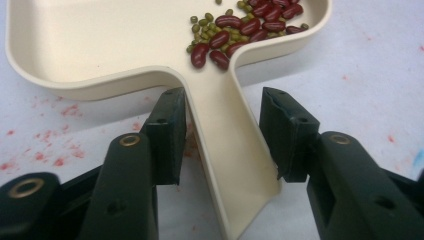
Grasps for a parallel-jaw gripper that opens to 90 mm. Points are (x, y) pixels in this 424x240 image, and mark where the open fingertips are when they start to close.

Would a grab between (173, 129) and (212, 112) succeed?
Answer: Yes

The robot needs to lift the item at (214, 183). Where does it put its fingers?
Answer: [[161, 165], [245, 145]]

